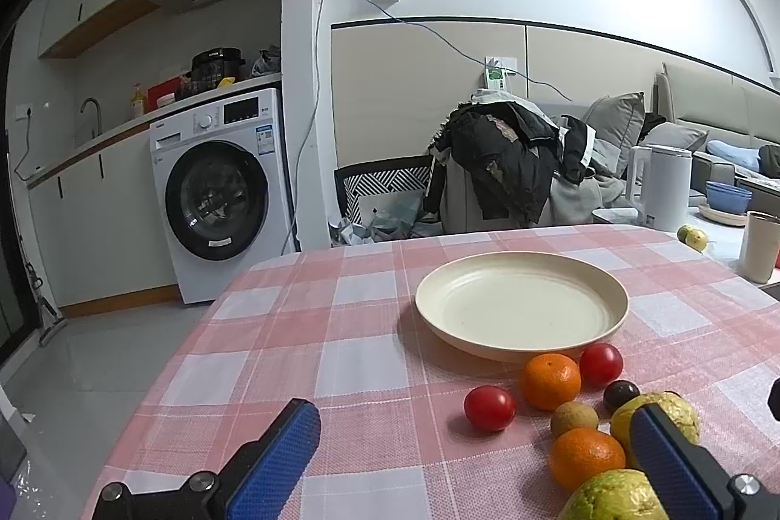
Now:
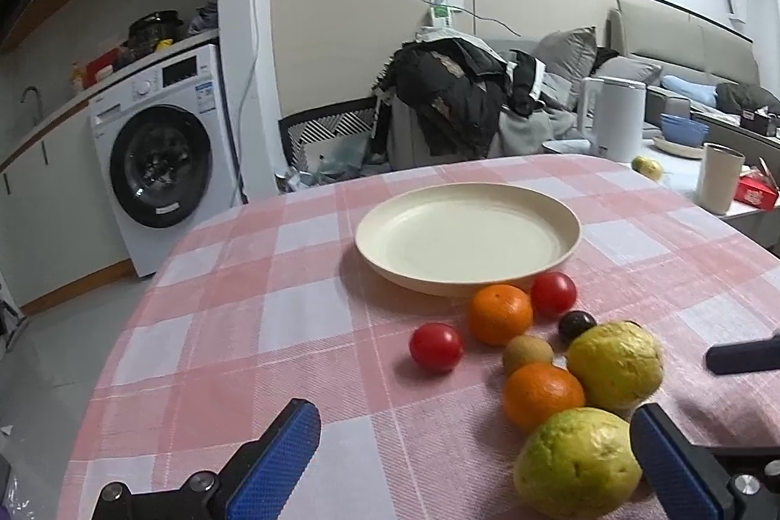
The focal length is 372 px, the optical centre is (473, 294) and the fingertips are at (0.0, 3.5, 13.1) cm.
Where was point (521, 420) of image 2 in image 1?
[565, 479]
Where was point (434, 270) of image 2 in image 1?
[489, 335]
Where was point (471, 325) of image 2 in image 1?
[523, 390]
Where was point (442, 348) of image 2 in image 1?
[495, 409]
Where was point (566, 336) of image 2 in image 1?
[611, 404]
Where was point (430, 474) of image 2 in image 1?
out of view
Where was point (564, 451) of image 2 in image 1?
[605, 506]
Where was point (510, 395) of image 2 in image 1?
[556, 456]
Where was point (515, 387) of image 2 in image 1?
[561, 449]
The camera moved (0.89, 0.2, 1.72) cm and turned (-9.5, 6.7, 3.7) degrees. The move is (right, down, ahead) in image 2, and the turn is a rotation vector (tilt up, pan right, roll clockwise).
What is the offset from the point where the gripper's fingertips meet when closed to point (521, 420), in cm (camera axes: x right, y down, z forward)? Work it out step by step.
Match in image 1: (565, 479)
Lens distortion: too large to triangulate
Depth ≈ 17.0 cm
Right of the camera ≈ 2.3 cm
Down from the camera ≈ 6.0 cm
From the fingertips = (right, down, depth) − fingertips = (2.3, 6.0, 17.0) − (0.0, 3.5, 13.1) = (2.3, 2.5, 3.9) cm
Between the fingers? no
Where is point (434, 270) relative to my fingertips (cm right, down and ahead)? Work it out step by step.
Match in image 1: (489, 335)
Lens distortion: small
Without the rotation = (489, 335) rotated by (9.5, -6.7, -3.7) degrees = (446, 273)
Parallax in x = 446 − 434 = 12 px
Pixels from centre = 446 − 473 = -27 px
Depth = (focal length × move right − pixels from centre × move ahead) / parallax = (372 × 0.89 − (-27) × 1.72) / 12 = (331.08 − (-46.44)) / 12 = 377.52 / 12 = 31.5 cm
Right of the camera = (x − centre x) × depth / focal length = (434 − 473) × 31.5 / 372 = -3.3 cm
Down from the camera = (y − centre y) × depth / focal length = (270 − 294) × 31.5 / 372 = -2.0 cm
From the fingertips = (right, down, depth) − fingertips = (-3.3, -2.0, 31.5) − (0.0, 3.5, 13.1) = (-3.3, -5.5, 18.4) cm
Between the fingers? no
